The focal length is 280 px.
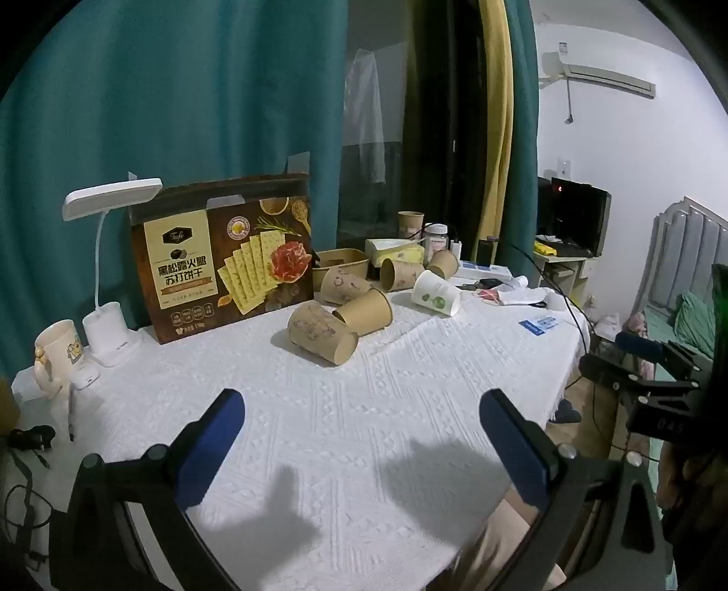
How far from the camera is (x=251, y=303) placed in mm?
499

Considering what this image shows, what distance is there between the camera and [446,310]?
510mm

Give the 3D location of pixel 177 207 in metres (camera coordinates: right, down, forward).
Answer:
(-0.288, -0.162, 0.350)

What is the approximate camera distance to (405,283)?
604 millimetres

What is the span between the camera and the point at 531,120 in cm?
82.1

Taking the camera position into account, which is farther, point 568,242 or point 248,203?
point 568,242

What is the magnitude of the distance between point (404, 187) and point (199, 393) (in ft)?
4.305

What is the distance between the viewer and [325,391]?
0.344m

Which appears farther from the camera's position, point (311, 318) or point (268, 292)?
point (268, 292)

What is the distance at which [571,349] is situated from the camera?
411 mm

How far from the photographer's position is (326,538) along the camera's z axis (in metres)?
0.175

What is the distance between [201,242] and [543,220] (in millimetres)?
1829

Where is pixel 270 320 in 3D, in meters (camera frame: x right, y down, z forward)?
(-0.166, 0.018, 0.503)

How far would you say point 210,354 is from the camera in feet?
1.301

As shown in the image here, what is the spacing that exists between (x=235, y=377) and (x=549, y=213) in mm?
1927

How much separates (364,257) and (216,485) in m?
0.585

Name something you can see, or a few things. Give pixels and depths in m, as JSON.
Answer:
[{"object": "white textured tablecloth", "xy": [364, 408], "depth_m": 0.319}, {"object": "brown cracker box", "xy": [222, 255], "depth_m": 0.429}]
